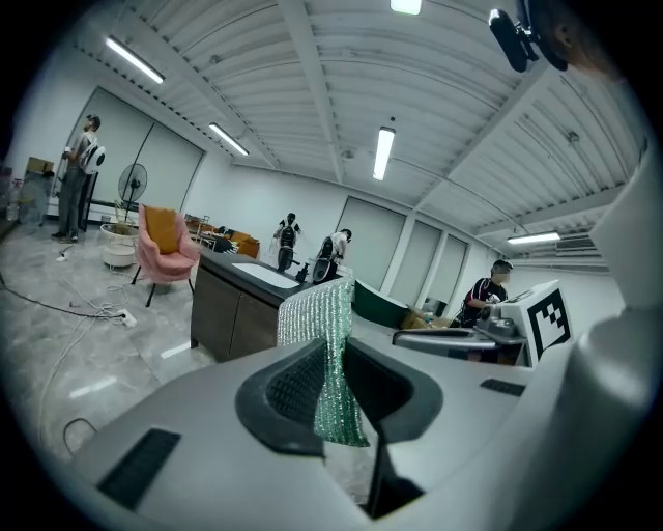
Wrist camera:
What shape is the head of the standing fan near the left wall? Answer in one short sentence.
The fan's head is round.

How far is it from the spot at <325, 333> over to point <433, 131> in feet?
Looks like 7.9 feet.

What's the distance to the spot at <325, 333> from the camera position in feet?
It's about 0.3 feet away.

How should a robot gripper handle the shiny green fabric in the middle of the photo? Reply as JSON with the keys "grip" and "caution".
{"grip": "Close the jaws gently on a fold of the fabric", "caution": "Move slowly so the fabric doesn't snag or slip out"}

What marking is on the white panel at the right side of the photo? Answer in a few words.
A black square with white blocky shapes

